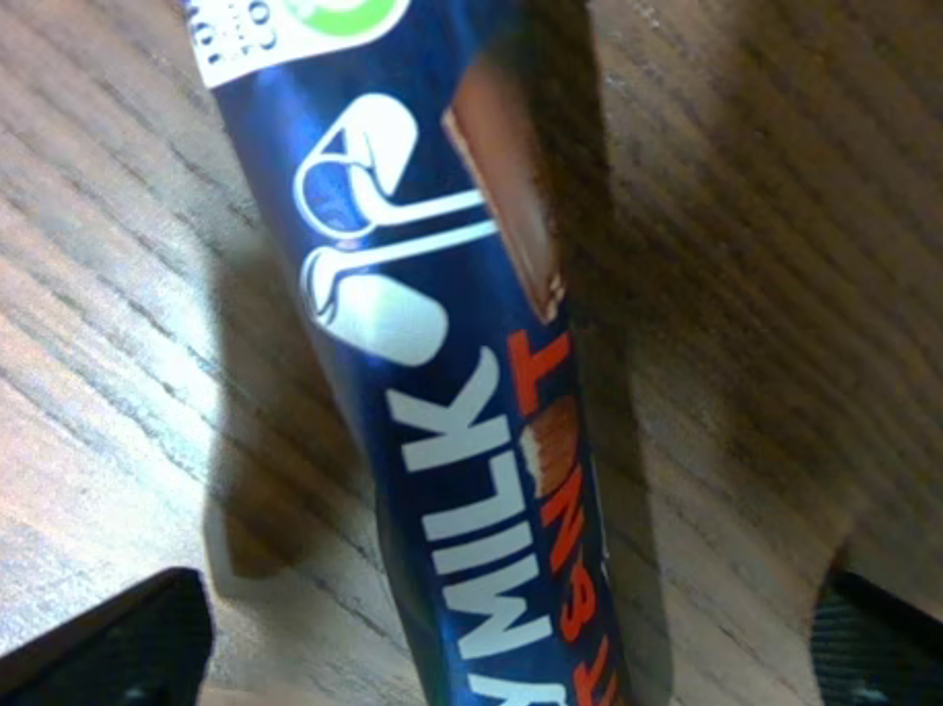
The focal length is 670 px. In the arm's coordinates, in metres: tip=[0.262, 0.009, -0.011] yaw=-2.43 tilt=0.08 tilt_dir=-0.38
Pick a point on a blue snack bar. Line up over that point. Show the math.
Blue snack bar: at (365, 85)
Going straight down, the gripper lands at: (499, 590)
Gap right in the image ≈ -0.010 m
Gap up in the image ≈ 0.068 m
Image right, in the arm's axes = (cos(yaw), sin(yaw)) = (cos(-2.43), sin(-2.43)) = (-0.757, -0.653)
Image up, in the arm's axes = (-sin(yaw), cos(yaw)) = (0.653, -0.757)
Move = gap right × image right + gap up × image up = -0.010 × (-0.757, -0.653) + 0.068 × (0.653, -0.757) = (0.052, -0.045) m
Target = tip + move = (0.262, 0.009) + (0.052, -0.045) = (0.314, -0.036) m
Distance to move = √(0.052² + (-0.045)²) = 0.069 m
Lined up before moving (within 0.02 m)? 0.069 ≥ 0.02, so no
